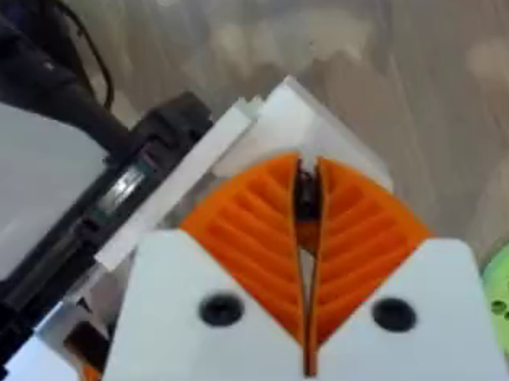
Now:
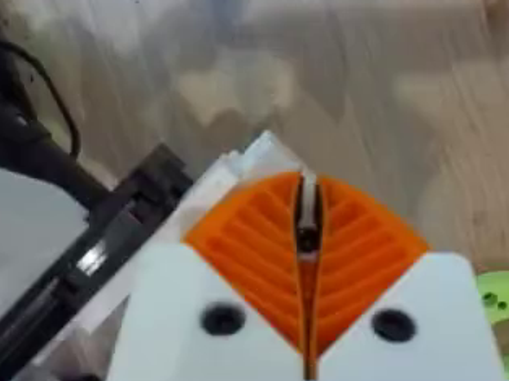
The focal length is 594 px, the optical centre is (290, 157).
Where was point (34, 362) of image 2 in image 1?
[66, 299]
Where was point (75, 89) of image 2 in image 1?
[119, 43]
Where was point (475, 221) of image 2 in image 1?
out of view
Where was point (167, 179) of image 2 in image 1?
[187, 123]
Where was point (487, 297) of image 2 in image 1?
out of view
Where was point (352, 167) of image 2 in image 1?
[394, 121]
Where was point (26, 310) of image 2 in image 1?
[50, 243]
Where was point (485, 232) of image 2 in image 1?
out of view
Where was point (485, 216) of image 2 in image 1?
out of view
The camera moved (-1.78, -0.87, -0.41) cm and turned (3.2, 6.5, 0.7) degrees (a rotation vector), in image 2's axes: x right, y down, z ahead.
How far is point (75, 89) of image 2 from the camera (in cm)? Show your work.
Same point in image 1: (119, 43)
Lens distortion: small
With the camera's turn undone = (119, 43) rotated by (-3.2, -6.5, -0.7) degrees = (44, 76)
Disparity in x = 44 - 75 = -31 px
Pixels from centre = 44 - 290 = -246 px
Depth = (focal length · move right - pixels from centre · move ahead) / disparity = (594 · (-1.78) - (-246) · (-0.41)) / (-31) = (-1057.32 - 100.86) / (-31) = -1158.18 / (-31) = 37.4 cm
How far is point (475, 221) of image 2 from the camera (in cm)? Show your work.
Same point in image 1: out of view, so can't triangulate
Depth ≈ 38.3 cm
